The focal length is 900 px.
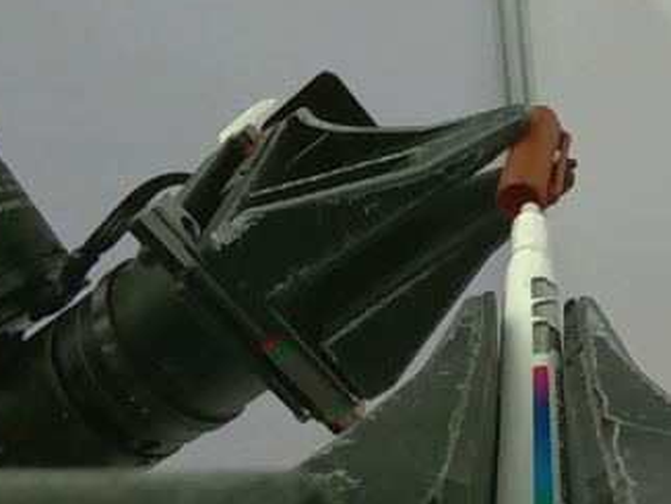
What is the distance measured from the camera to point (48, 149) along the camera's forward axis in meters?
0.740

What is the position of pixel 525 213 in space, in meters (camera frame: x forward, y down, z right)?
(0.180, -0.008, 0.039)

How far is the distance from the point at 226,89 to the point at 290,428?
312 mm

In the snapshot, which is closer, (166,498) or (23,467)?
(166,498)

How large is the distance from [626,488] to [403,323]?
0.542 feet

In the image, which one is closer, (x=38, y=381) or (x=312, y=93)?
(x=38, y=381)

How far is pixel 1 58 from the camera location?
723 mm

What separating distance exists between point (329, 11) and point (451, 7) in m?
0.154

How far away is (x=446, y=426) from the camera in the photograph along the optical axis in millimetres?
91

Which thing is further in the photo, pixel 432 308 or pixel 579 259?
pixel 579 259

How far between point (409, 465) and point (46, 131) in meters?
0.704

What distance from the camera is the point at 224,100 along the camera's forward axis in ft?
2.666

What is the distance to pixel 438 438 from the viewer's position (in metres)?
0.088

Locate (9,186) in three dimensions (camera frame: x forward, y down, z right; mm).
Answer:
(307, -21, -98)

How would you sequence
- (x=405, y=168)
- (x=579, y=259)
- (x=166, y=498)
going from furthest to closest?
(x=579, y=259) → (x=405, y=168) → (x=166, y=498)

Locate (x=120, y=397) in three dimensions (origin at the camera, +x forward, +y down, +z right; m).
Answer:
(0.278, 0.041, -0.059)

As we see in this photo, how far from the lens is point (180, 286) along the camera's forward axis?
23.6cm

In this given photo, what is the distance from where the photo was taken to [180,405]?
0.907 ft

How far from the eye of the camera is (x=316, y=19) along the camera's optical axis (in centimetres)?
86.1

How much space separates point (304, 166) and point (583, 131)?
0.717 metres

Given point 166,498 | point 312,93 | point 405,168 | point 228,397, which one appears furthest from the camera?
point 312,93

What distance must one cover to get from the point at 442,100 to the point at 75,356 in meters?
0.714

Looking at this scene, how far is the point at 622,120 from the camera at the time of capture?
0.885 metres
